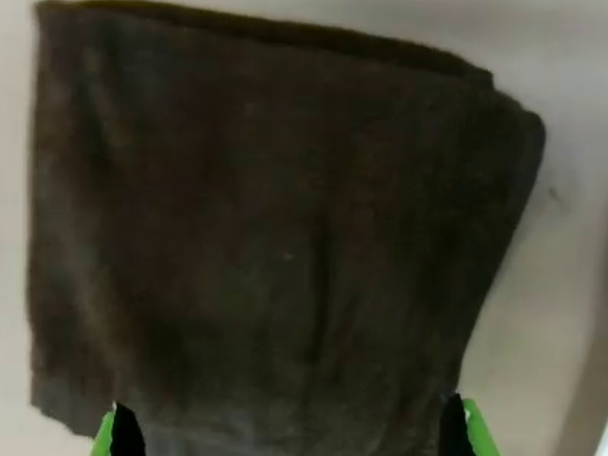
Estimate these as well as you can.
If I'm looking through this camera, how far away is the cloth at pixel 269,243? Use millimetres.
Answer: 174 millimetres
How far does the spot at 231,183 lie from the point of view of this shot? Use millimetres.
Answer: 172 millimetres
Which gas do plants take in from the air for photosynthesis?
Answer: Carbon dioxide
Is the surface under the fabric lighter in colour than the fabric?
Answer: Yes, it is lighter.
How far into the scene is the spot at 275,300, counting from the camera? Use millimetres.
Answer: 179 millimetres
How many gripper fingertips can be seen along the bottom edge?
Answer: Two
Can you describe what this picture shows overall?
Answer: A dark brown piece of fabric, seemingly folded, lies on a pale surface and fills most of the view. The tips of a gripper, black with bright green parts, show at the bottom edge. The picture is rather blurry.
